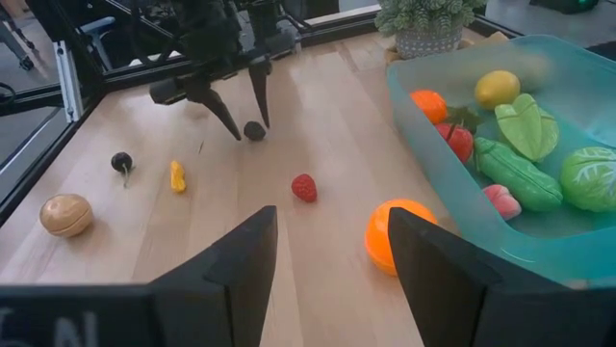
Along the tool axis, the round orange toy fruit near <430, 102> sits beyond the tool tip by twenty-five centimetres.
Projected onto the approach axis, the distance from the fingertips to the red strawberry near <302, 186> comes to eighteen centimetres.
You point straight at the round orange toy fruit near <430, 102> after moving twelve centimetres right and one centimetre up.
